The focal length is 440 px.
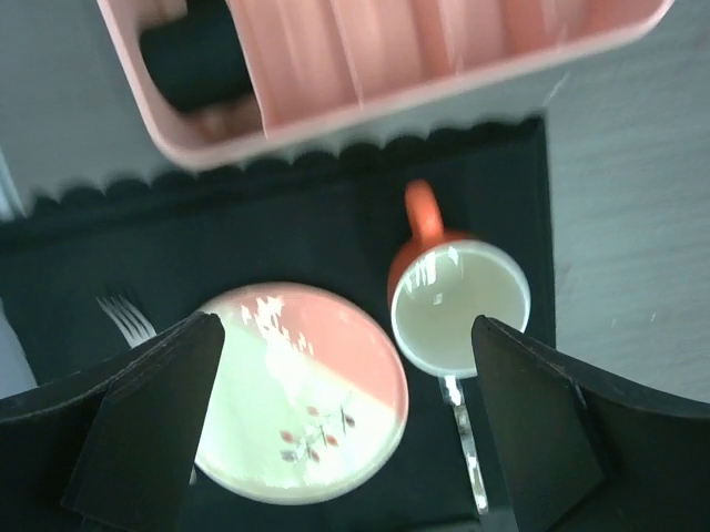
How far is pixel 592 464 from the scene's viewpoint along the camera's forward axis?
7.5 cm

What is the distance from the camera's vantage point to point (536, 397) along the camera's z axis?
0.320 feet

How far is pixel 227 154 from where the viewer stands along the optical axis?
10.30 inches

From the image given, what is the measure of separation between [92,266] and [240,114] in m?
0.173

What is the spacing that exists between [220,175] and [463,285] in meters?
0.206

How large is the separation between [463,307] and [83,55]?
1.086 ft

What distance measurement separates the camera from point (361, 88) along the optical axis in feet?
1.069

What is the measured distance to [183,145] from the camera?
275 millimetres

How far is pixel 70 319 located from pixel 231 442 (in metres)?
0.175

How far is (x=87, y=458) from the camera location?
74mm

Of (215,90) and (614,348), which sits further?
(614,348)

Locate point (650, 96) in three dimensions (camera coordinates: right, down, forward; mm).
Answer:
(228, -133, 333)

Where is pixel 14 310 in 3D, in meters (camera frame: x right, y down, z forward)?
(-0.289, 0.036, 0.364)

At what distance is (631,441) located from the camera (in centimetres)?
6.5

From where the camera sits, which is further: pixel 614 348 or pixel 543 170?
pixel 614 348

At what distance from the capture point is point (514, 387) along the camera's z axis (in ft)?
0.363

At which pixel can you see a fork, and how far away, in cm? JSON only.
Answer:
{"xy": [128, 317], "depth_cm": 36.5}
